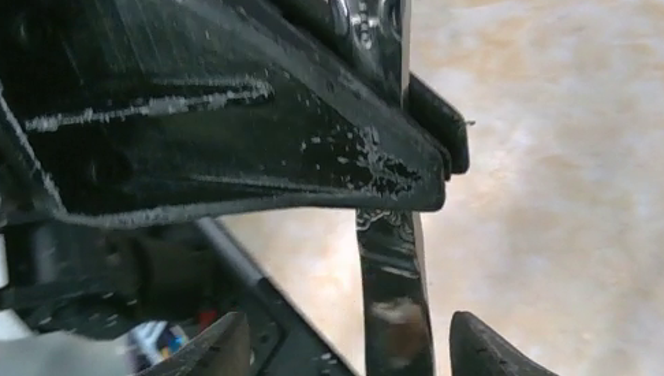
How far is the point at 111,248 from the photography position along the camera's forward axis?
376mm

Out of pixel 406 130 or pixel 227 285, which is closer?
pixel 406 130

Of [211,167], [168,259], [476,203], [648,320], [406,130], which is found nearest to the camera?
[406,130]

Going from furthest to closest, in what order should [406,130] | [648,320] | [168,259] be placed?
[168,259], [648,320], [406,130]

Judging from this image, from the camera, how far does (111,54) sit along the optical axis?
117 mm

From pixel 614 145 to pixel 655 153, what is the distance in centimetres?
2.1

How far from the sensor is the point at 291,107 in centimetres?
10.8

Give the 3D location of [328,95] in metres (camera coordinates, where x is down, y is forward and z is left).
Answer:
(-0.016, 0.102, 0.000)

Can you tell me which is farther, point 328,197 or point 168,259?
point 168,259

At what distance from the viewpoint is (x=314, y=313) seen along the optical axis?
40.3 cm

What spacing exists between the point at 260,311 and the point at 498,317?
0.177m

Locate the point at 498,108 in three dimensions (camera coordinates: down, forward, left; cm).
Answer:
(-4.6, 34.6, -9.8)

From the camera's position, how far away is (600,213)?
0.987ft

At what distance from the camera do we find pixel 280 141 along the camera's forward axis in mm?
113

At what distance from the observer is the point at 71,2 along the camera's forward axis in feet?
0.373

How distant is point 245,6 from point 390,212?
0.048 m

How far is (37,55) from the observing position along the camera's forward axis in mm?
118

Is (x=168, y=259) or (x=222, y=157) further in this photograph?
(x=168, y=259)

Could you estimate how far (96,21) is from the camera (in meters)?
0.114

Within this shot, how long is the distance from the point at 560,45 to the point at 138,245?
299mm

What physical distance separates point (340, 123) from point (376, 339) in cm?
5.3

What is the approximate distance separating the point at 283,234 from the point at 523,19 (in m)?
0.215

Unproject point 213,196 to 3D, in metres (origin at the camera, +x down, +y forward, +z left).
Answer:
(0.002, 0.121, 0.024)
